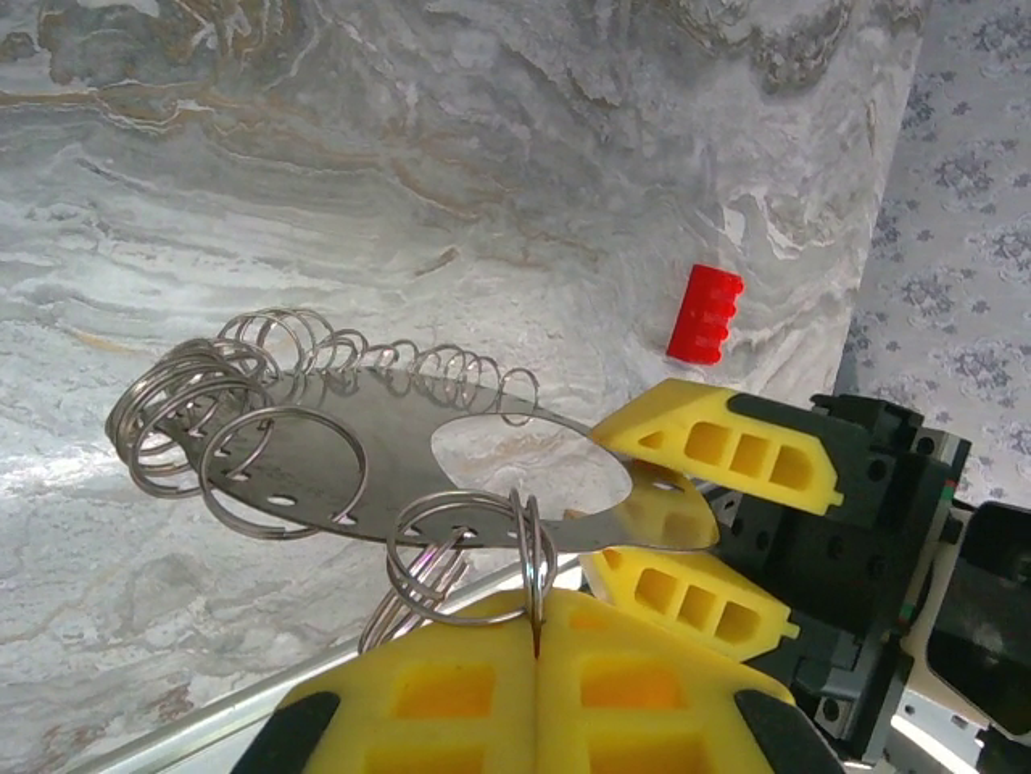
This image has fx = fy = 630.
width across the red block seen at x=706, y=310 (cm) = 3.3
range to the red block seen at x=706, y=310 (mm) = 413
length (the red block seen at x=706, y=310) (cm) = 6.3
